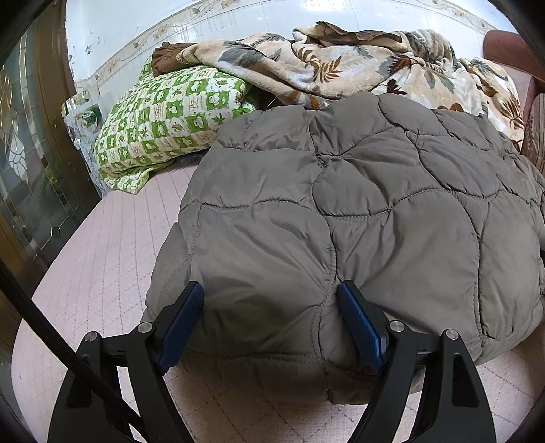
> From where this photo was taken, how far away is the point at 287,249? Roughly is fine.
120 mm
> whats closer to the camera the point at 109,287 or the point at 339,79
the point at 109,287
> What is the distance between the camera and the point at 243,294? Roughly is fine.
108 mm
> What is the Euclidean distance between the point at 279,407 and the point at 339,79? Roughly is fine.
505 mm
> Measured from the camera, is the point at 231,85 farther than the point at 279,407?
yes
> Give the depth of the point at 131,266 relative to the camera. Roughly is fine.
248 mm
